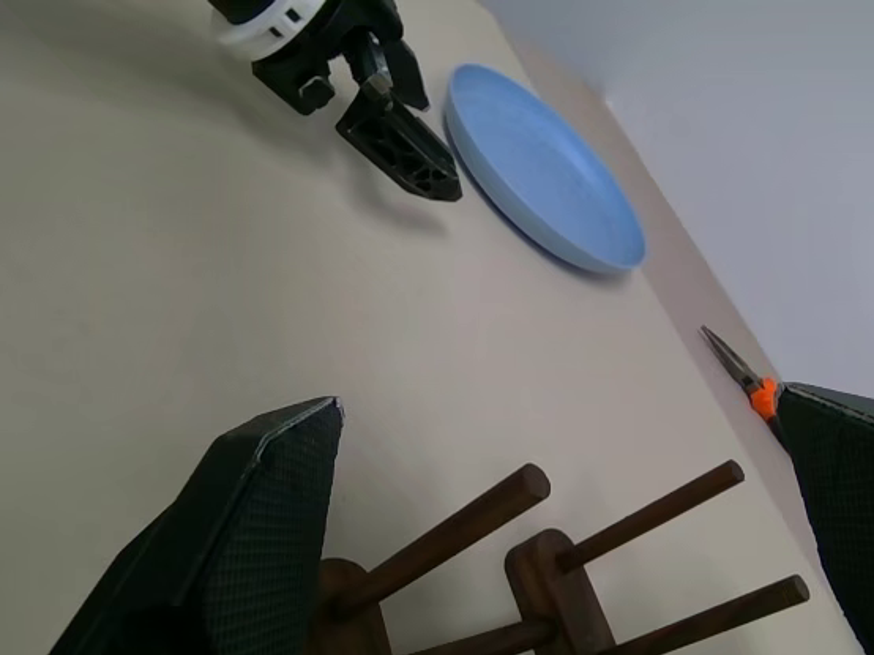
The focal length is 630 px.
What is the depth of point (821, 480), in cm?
8.6
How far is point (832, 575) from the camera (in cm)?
8.4
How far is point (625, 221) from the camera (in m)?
0.497
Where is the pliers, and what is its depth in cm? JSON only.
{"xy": [762, 390], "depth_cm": 53.8}
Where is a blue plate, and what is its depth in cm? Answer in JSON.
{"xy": [527, 158], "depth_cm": 47.7}
